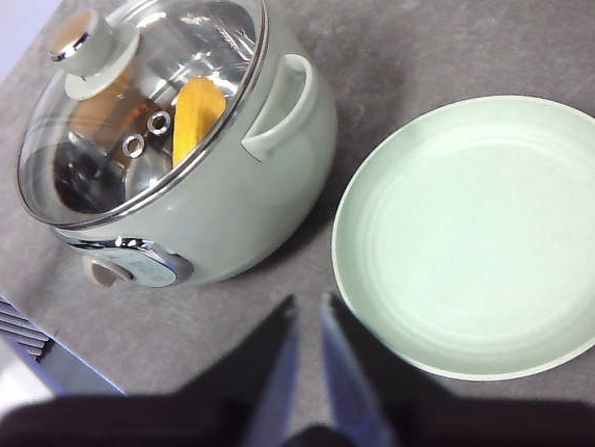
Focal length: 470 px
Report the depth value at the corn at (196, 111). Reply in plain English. The corn at (196, 111) appears at a camera distance of 15.4 in.
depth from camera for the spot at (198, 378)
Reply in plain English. The estimated depth of the spot at (198, 378) from the camera is 3.4 in.
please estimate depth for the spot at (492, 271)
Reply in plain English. From the lens, the spot at (492, 271) is about 11.9 in away.
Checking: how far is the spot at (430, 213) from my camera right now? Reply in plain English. From where the picture was taken, the spot at (430, 213) is about 13.5 in away.
